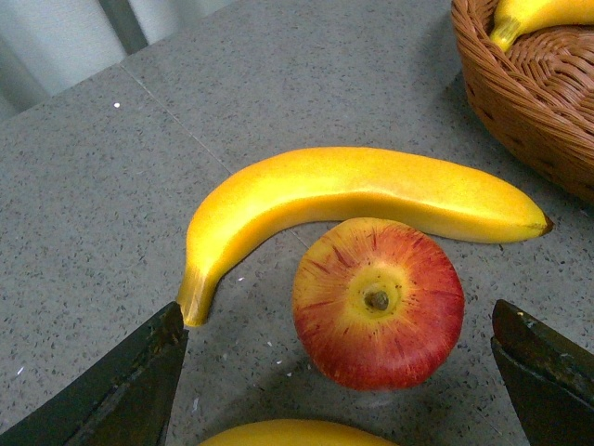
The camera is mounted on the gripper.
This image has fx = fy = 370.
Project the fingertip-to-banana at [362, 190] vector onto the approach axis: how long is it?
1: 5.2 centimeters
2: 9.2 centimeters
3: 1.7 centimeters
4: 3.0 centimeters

2

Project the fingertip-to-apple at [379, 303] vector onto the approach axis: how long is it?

2.2 centimeters.

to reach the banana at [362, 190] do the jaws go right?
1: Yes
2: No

1

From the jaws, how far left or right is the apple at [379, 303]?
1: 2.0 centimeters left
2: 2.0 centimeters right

2

